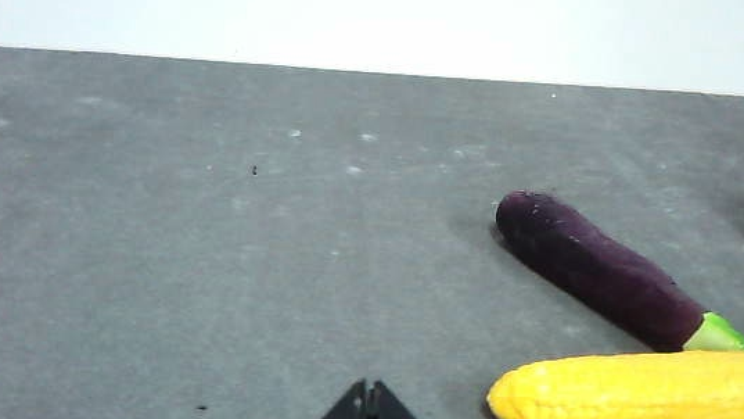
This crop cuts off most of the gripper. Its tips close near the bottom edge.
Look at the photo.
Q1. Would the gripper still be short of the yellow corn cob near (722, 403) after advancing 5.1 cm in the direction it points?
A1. yep

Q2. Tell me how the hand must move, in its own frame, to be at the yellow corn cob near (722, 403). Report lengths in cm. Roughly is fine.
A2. It's 14 cm right, 7 cm down and 11 cm forward.

